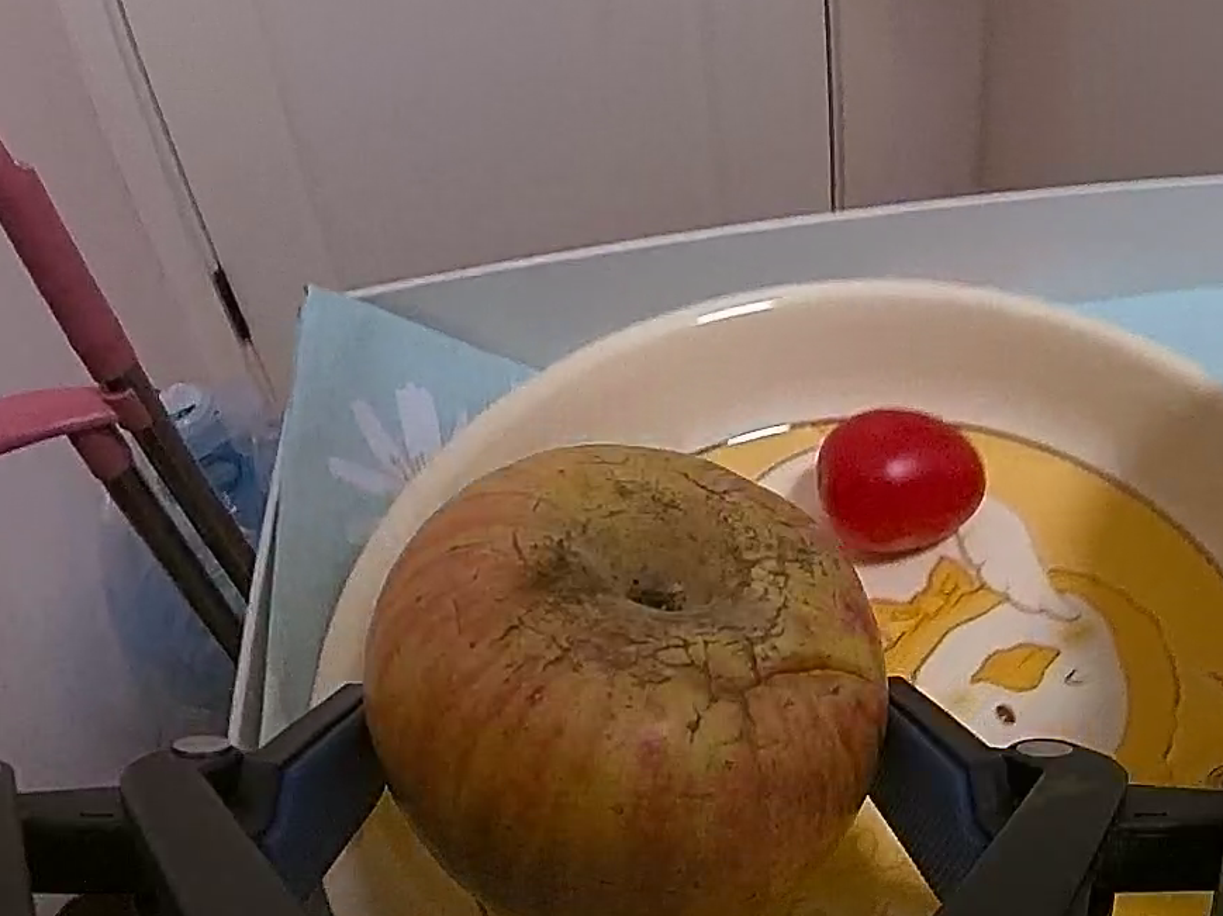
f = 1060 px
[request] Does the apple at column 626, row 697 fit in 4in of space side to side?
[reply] yes
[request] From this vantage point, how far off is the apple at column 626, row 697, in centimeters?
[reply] About 11.1cm.
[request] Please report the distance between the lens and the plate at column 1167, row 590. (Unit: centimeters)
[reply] Around 19.9cm.
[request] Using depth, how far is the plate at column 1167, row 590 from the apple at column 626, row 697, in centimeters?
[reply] I get 14.4cm.
